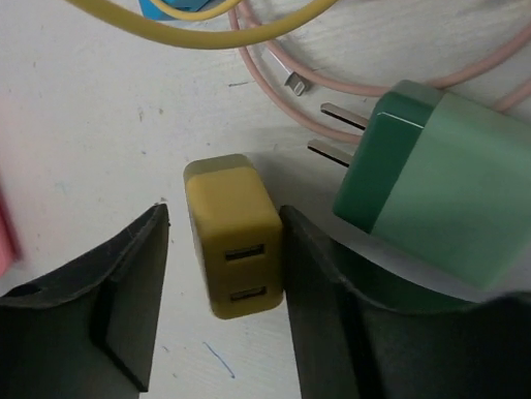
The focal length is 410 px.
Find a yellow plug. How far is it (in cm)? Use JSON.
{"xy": [237, 224], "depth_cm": 12.3}
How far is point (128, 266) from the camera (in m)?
0.093
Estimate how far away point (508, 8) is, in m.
0.103
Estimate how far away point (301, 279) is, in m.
0.102
